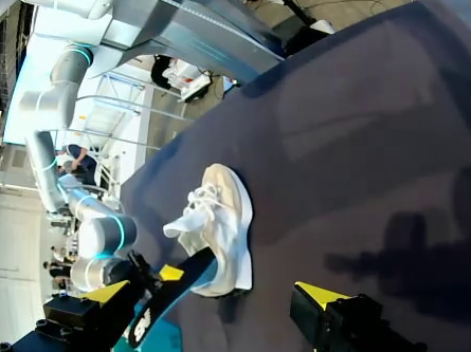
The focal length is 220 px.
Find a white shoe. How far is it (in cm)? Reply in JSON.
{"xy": [216, 220], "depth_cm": 42.0}
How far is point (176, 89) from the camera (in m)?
2.540
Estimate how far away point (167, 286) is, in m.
0.379
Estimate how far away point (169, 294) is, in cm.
36.4
